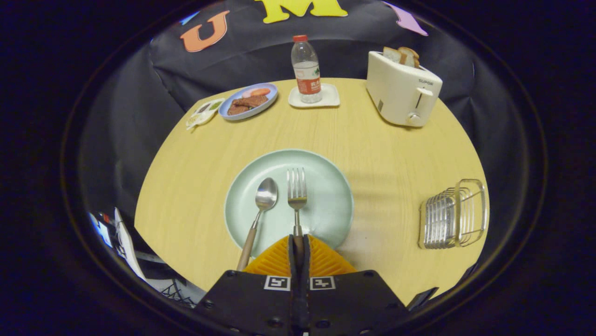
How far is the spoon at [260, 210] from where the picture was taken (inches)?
Approx. 8.9 in.
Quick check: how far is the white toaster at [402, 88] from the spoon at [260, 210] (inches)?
Approx. 14.3 in.
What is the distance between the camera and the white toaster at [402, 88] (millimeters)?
Approx. 193 mm.
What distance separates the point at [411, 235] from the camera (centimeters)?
Approx. 17.2 cm.
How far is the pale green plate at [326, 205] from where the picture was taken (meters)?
Approx. 0.223 m.
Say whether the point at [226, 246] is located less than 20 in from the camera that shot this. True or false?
True.
